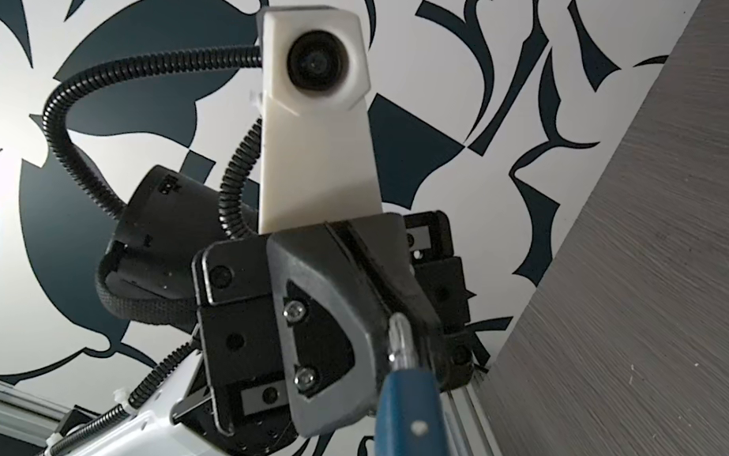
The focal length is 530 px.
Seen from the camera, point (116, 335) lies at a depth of 732 mm.
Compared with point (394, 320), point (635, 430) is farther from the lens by 318 mm.
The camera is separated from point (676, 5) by 660 mm.
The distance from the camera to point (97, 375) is 743 mm.
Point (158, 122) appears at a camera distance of 658 mm.
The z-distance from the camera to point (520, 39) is 663 mm.
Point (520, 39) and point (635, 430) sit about 453 mm from each other.
